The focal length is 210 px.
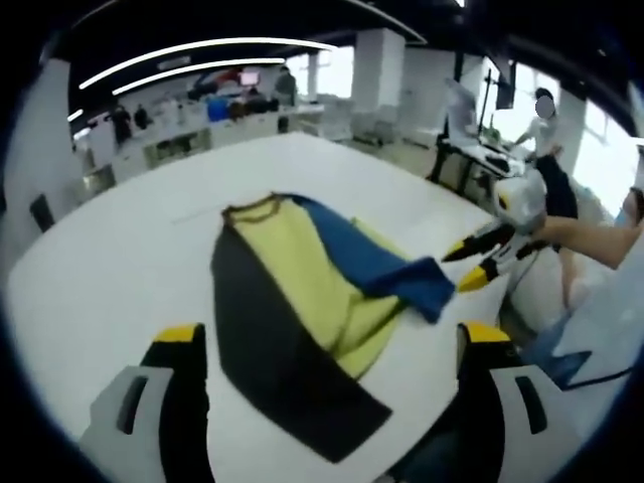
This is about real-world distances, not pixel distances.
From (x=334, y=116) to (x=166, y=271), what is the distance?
7.672 feet

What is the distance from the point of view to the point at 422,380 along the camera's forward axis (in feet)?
0.637

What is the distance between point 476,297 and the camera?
292 millimetres

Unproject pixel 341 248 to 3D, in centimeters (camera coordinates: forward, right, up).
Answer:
(35.5, 2.0, -2.0)

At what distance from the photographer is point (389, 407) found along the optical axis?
17.2 centimetres

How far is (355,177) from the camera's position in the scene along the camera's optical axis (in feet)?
2.068

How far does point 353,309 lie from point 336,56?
18.231 feet

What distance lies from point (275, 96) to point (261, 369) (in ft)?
15.179

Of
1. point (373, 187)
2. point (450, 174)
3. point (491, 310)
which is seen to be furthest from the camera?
point (450, 174)

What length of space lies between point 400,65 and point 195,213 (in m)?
4.740

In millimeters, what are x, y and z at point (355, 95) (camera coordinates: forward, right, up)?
(3765, 549, 2951)

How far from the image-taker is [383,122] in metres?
3.005

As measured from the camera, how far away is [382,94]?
338.4cm

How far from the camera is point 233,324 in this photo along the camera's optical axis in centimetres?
22.3

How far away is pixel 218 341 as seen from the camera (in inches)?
8.16

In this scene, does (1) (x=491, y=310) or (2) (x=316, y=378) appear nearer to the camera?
(2) (x=316, y=378)

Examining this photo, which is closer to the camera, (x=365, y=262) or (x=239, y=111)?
(x=365, y=262)

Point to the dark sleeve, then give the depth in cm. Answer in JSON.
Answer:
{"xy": [282, 372], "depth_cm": 17.7}
